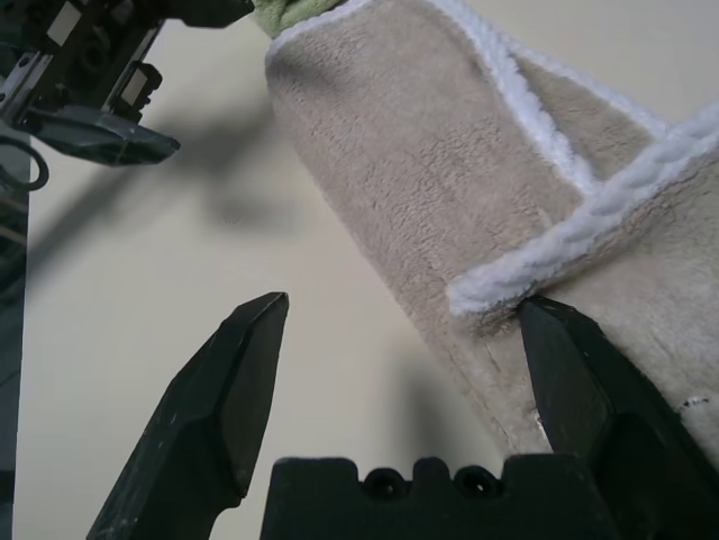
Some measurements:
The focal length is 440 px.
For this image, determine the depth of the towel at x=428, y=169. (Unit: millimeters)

196 mm

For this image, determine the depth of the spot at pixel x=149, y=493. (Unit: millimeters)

64 mm

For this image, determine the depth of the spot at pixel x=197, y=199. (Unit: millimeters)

276 mm

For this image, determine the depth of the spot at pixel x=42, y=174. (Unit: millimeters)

378 mm

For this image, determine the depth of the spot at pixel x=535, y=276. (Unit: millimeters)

130 mm

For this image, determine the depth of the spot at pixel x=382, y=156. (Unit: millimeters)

212 mm

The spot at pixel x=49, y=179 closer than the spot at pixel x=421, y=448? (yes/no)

No

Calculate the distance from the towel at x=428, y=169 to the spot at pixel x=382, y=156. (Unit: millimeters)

27 mm

